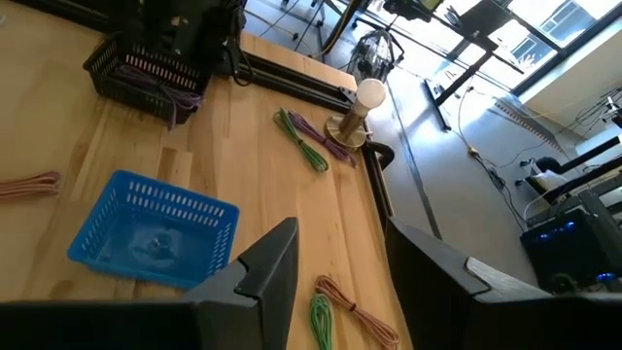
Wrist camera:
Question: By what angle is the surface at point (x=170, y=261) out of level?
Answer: 2 degrees

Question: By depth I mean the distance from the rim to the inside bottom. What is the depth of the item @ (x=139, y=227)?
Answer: 2.1 inches

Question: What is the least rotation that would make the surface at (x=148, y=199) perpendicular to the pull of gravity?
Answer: 75 degrees

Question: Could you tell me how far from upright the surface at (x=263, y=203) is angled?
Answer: 90 degrees

